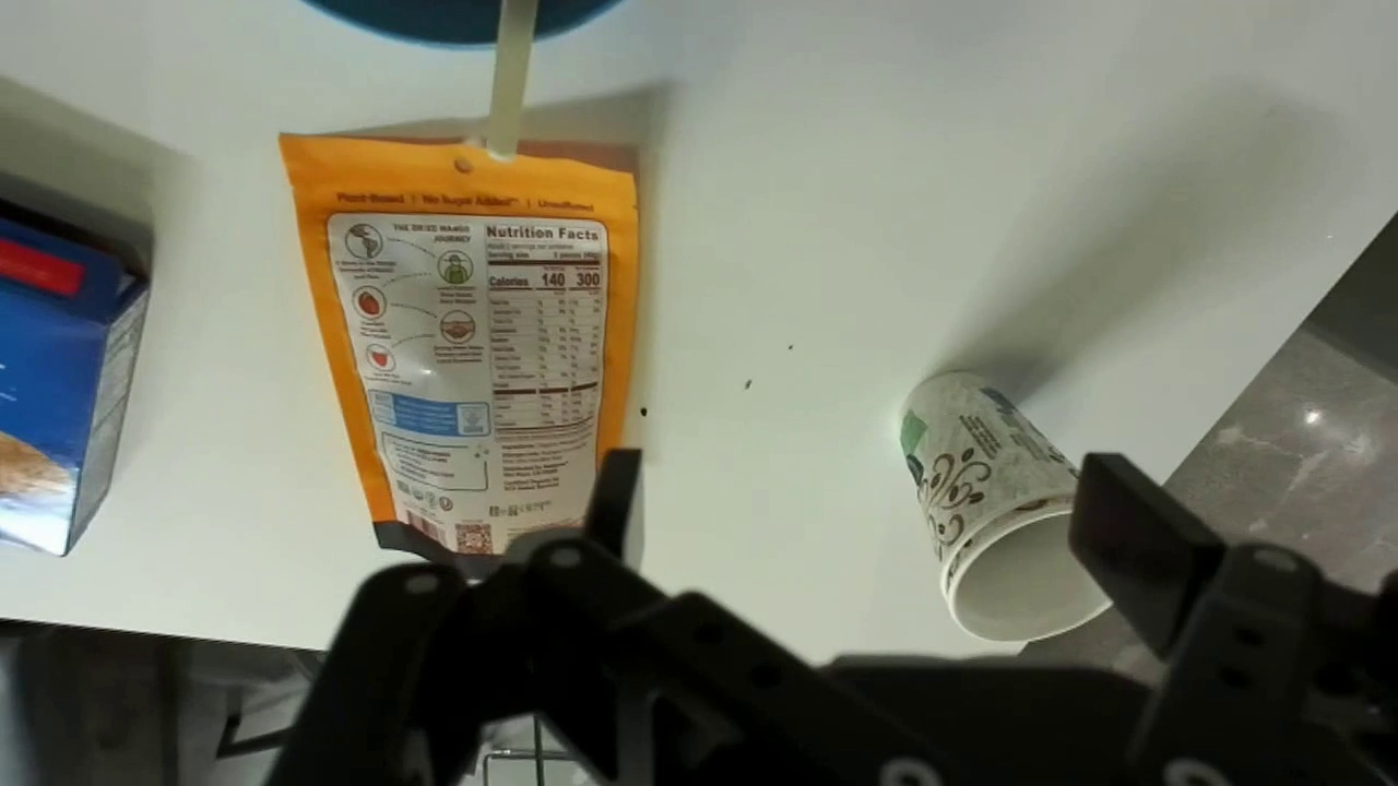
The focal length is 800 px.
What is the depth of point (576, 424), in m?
0.381
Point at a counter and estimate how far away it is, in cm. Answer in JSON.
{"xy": [763, 251], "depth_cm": 37.8}
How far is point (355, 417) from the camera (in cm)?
37.3
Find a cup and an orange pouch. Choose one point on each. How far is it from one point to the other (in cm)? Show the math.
Cup: at (972, 471), depth ≈ 36.4 cm
Orange pouch: at (480, 360), depth ≈ 35.7 cm
Difference in the image plane ≈ 22.7 cm
Depth difference = 36.4 - 35.7 = 0.7 cm
Straight-line distance = √(difference in the image plane² + depth difference²) = √(22.7² + 0.7²) = 22.7 cm
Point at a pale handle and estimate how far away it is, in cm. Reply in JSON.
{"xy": [510, 92], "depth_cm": 24.5}
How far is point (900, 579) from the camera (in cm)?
52.4
